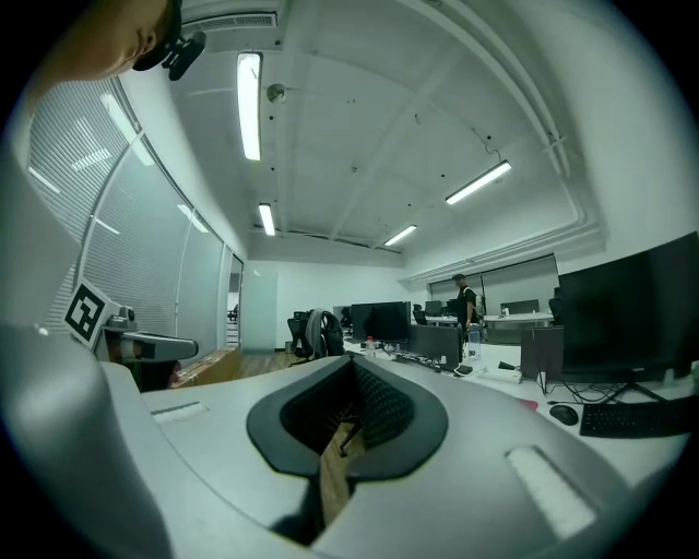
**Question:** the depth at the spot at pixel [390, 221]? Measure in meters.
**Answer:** Approx. 4.24 m.

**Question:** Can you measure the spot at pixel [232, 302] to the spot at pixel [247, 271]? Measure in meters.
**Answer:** Approx. 0.94 m.

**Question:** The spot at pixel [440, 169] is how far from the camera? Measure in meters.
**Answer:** Approx. 2.42 m.

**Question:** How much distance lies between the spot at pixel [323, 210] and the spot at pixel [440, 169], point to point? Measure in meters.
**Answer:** Approx. 2.72 m.

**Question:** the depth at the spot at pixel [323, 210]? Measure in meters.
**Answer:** Approx. 3.90 m.

